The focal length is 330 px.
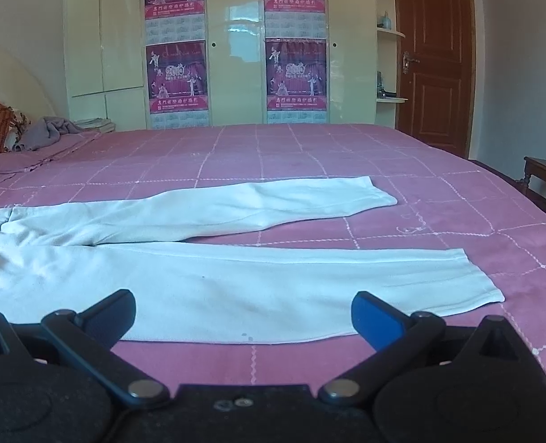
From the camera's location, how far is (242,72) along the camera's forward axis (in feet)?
6.637

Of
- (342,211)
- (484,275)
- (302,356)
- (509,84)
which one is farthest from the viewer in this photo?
(509,84)

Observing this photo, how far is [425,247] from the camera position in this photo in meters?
0.495

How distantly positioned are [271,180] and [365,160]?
13.10 inches

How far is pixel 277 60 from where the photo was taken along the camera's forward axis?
2013 millimetres

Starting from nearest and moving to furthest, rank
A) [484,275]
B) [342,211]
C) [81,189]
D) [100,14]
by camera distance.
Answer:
[484,275] < [342,211] < [81,189] < [100,14]

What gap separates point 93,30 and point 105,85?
41.6cm

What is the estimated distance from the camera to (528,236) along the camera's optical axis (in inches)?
19.76

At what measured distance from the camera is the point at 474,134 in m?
2.878

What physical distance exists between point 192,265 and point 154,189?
346mm

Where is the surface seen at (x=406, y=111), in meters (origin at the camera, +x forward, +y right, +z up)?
(2.783, 1.253, 1.008)

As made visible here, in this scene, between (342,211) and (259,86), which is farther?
(259,86)

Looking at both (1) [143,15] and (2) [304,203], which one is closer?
(2) [304,203]

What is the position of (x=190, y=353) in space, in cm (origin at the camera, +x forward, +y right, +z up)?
(30.8, -8.1, -13.4)

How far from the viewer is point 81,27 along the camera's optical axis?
1.708m

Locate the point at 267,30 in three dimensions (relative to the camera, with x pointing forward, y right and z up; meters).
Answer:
(1.911, -0.017, 1.252)

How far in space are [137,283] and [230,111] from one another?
1.913 meters

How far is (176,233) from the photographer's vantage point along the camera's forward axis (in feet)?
1.779

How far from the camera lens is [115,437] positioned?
1.63 inches

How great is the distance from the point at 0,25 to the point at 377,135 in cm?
193.5

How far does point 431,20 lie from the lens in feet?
7.930

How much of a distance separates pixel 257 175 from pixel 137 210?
0.311 m

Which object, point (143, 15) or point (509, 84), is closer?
point (143, 15)
